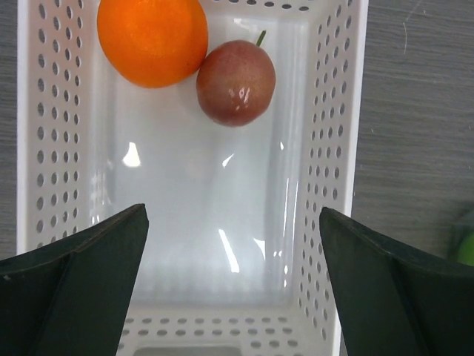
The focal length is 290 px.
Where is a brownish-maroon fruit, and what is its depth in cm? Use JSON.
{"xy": [235, 77], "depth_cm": 20.5}
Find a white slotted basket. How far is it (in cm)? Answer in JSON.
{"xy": [232, 279], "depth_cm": 27.0}
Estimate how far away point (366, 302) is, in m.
0.096
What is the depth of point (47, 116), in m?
0.185
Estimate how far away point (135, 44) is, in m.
0.184
